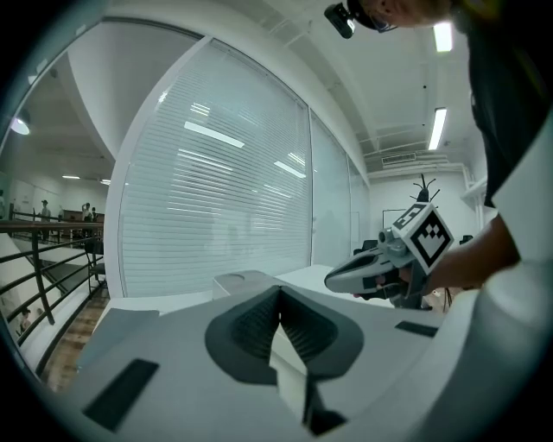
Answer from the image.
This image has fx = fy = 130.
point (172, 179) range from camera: 39.4 cm
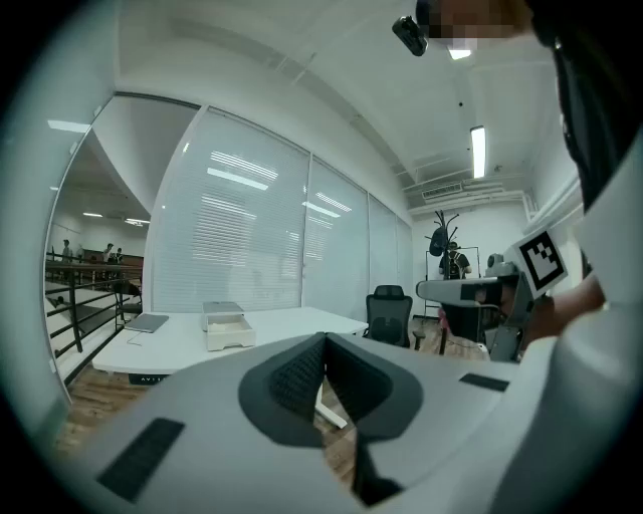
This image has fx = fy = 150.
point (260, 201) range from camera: 107.5 cm
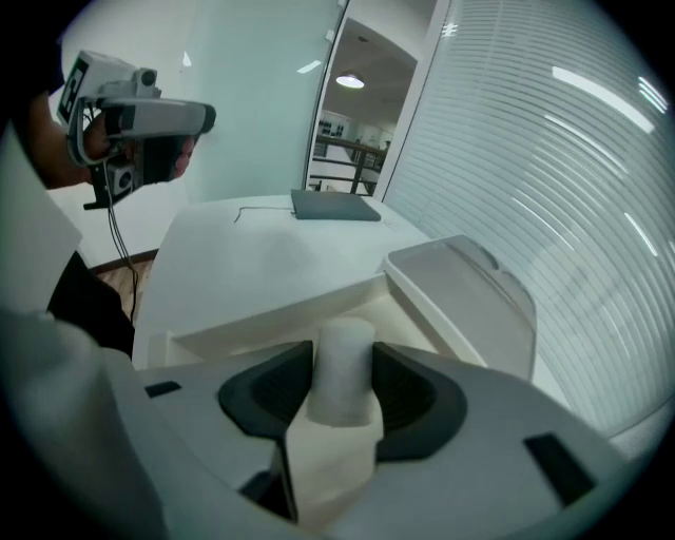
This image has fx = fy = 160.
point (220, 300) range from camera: 16.6 cm
